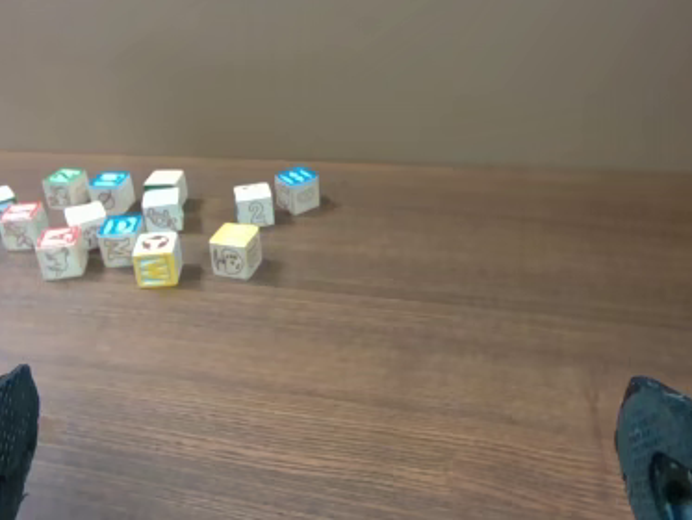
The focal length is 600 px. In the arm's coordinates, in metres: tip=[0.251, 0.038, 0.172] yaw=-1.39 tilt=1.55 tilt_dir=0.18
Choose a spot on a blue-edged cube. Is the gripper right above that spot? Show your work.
Blue-edged cube: at (121, 229)
Where the gripper would land: below the image
Error right in the image ≈ -0.171 m
Error up in the image ≈ 0.339 m
Image right, in the arm's axes = (cos(yaw), sin(yaw)) = (cos(-1.39), sin(-1.39)) = (0.180, -0.984)
Image up, in the arm's axes = (-sin(yaw), cos(yaw)) = (0.984, 0.180)
Move = error right × image right + error up × image up = -0.171 × (0.180, -0.984) + 0.339 × (0.984, 0.180) = (0.303, 0.229) m
Goal = tip + move = (0.251, 0.038) + (0.303, 0.229) = (0.554, 0.267) m
Distance to move = √(0.303² + 0.229²) = 0.380 m
Lined up (within 0.02 m)? 0.380 ≥ 0.02, so no
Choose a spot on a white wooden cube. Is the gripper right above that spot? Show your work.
White wooden cube: at (60, 242)
Where the gripper would land: below the image
Error right in the image ≈ -0.214 m
Error up in the image ≈ 0.325 m
Image right, in the arm's axes = (cos(yaw), sin(yaw)) = (cos(-1.39), sin(-1.39)) = (0.180, -0.984)
Image up, in the arm's axes = (-sin(yaw), cos(yaw)) = (0.984, 0.180)
Move = error right × image right + error up × image up = -0.214 × (0.180, -0.984) + 0.325 × (0.984, 0.180) = (0.281, 0.269) m
Goal = tip + move = (0.251, 0.038) + (0.281, 0.269) = (0.532, 0.307) m
Distance to move = √(0.281² + 0.269²) = 0.389 m
Lined up (within 0.02 m)? 0.389 ≥ 0.02, so no
